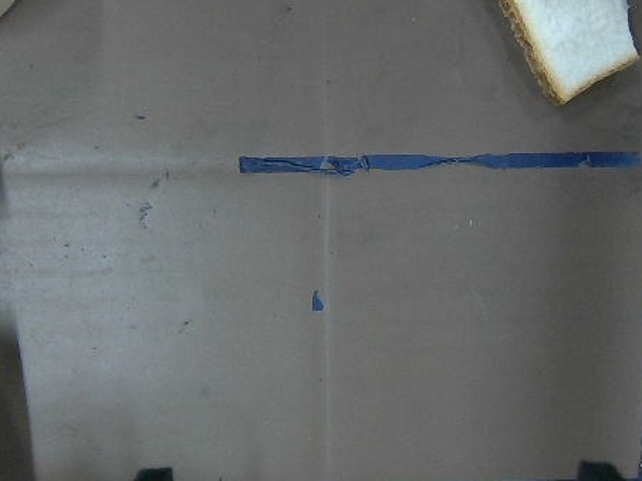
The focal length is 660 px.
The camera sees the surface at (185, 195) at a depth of 44.5 centimetres.
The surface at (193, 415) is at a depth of 47.5 centimetres.
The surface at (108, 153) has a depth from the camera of 44.0 centimetres.
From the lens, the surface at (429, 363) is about 46.7 centimetres away.
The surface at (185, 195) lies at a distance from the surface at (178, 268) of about 5.1 centimetres.
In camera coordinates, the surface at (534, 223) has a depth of 44.9 centimetres.
